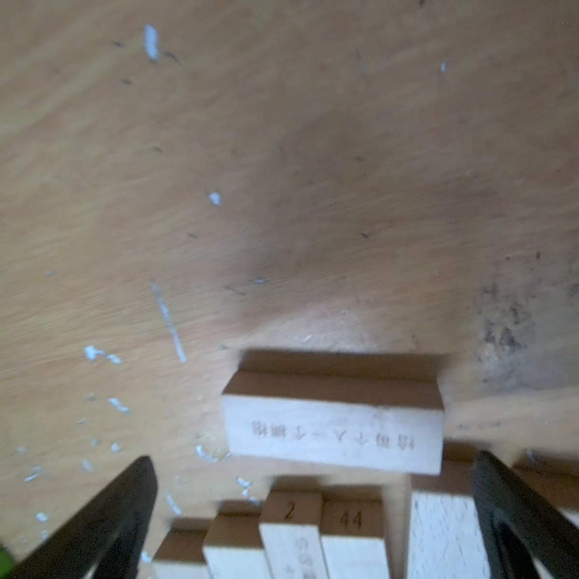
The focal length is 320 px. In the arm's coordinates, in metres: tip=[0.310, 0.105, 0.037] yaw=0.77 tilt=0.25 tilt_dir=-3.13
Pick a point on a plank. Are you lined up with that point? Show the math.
Plank: pixel (354, 521)
Going straight down, the gripper lands at: (313, 436)
Offset right in the picture ≈ 0.015 m
Offset up in the picture ≈ -0.040 m
Picture right, in the arm's axes = (cos(yaw), sin(yaw)) = (cos(0.77), sin(0.77)) = (0.718, 0.696)
Picture up, in the arm's axes = (-sin(yaw), cos(yaw)) = (-0.696, 0.718)
Move = offset right · picture right + offset up · picture up = 0.015 · (0.718, 0.696) + (-0.040) · (-0.696, 0.718) = (0.039, -0.018) m
New position = tip + move = (0.310, 0.105) + (0.039, -0.018) = (0.349, 0.087) m
Distance to move = √(0.039² + (-0.018)²) = 0.043 m
Lined up (within 0.02 m)? 0.043 ≥ 0.02, so no
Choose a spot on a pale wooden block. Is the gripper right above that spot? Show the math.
Pale wooden block: pixel (315, 419)
Going straight down, the gripper lands at: (313, 436)
Offset right in the picture ≈ 0.001 m
Offset up in the picture ≈ 0.006 m
Picture right, in the arm's axes = (cos(yaw), sin(yaw)) = (cos(0.77), sin(0.77)) = (0.718, 0.696)
Picture up, in the arm's axes = (-sin(yaw), cos(yaw)) = (-0.696, 0.718)
Move = offset right · picture right + offset up · picture up = 0.001 · (0.718, 0.696) + 0.006 · (-0.696, 0.718) = (-0.003, 0.005) m
New position = tip + move = (0.310, 0.105) + (-0.003, 0.005) = (0.307, 0.110) m
Distance to move = √((-0.003)² + 0.005²) = 0.006 m
Lined up (within 0.02 m)? 0.006 < 0.02, so yes
